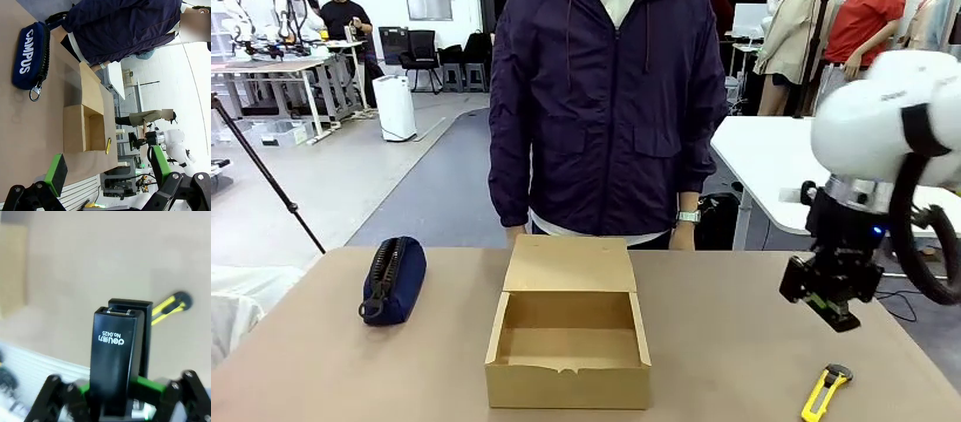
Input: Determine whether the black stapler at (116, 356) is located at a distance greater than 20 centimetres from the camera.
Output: no
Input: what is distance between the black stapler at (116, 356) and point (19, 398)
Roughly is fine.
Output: approx. 97 centimetres
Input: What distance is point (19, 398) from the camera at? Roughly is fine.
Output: approx. 76 centimetres
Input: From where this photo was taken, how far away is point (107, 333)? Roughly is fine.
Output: approx. 9 centimetres
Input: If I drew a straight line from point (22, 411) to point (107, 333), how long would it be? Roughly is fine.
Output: approx. 112 centimetres
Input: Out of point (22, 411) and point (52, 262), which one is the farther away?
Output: point (22, 411)
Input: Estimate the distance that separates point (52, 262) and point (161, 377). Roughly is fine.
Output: approx. 34 centimetres
